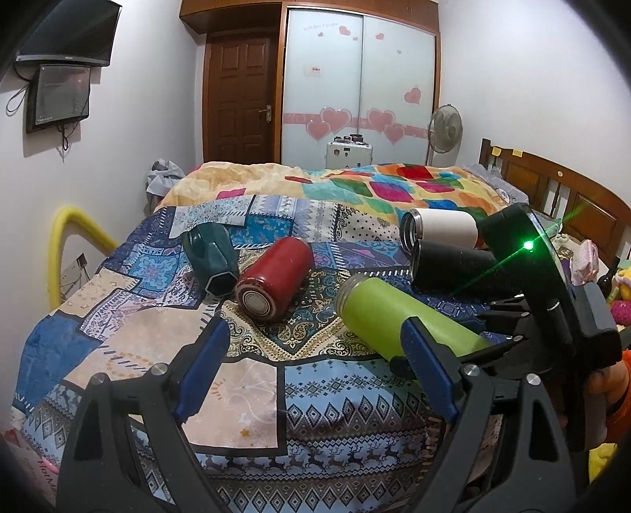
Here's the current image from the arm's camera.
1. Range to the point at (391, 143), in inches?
82.1 inches
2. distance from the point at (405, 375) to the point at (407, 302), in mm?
68 millimeters
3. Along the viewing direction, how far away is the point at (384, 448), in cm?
14.3 centimeters
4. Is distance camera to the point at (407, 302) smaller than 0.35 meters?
Yes
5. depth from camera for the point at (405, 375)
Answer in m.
0.162 meters
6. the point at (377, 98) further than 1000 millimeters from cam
Yes
